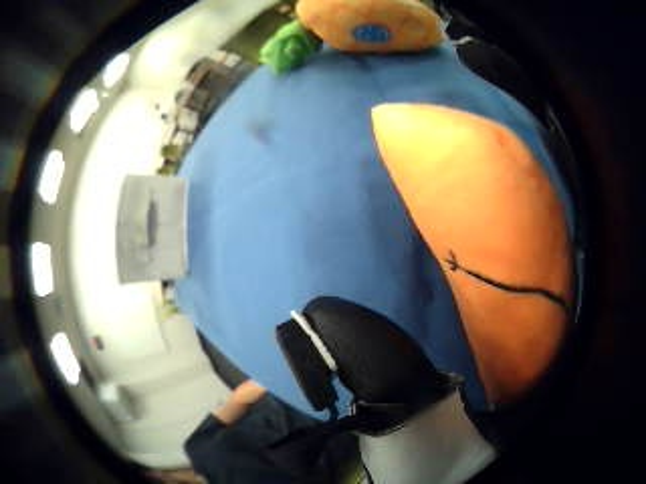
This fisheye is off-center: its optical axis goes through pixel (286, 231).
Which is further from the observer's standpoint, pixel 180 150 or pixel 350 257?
pixel 180 150

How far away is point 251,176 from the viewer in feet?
0.470

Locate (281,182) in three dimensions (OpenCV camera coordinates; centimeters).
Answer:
(-0.4, -3.8, 11.7)

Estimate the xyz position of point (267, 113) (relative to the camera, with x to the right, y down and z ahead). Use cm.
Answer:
(-2.0, -12.0, 13.4)

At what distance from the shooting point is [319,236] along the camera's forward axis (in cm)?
9.3

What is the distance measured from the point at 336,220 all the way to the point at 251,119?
15.5 cm

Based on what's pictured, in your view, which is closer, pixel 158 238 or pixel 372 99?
pixel 372 99

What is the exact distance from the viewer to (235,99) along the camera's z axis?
190 millimetres

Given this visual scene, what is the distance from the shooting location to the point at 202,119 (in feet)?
8.695

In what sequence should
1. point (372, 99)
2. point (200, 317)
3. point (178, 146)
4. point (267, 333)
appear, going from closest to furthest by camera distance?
1. point (372, 99)
2. point (267, 333)
3. point (200, 317)
4. point (178, 146)

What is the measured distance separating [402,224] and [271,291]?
10.1 cm

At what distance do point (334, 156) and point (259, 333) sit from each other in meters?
0.158

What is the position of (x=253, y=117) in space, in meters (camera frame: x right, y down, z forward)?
(-0.038, -0.129, 0.150)

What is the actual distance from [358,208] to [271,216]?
2.61 inches

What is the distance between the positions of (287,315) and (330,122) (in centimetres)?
14.1

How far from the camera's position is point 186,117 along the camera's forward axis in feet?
7.991

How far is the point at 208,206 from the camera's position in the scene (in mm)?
210

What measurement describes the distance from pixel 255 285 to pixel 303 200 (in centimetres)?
8.4

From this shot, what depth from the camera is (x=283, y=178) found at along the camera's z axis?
0.379 ft

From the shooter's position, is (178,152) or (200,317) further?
(178,152)

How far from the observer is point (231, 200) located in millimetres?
166

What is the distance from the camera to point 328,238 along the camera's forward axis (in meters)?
0.090

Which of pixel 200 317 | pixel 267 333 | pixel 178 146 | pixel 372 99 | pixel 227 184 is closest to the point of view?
pixel 372 99
